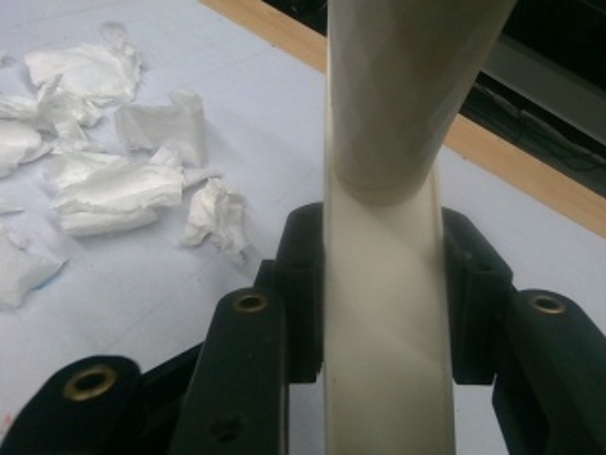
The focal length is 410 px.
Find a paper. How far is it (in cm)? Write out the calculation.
Pixel: (152, 127)
Opposite edges: (116, 128), (203, 128)
Size in the image = 203 - 116 = 87 px
Physical size ≈ 5.2 cm
Distance from the camera = focal length * physical size / size in the image = 410 * 5.2 / 87 = 24.5 cm
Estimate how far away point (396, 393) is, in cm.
8.0
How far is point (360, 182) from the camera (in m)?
0.096
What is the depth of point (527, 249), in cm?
29.3
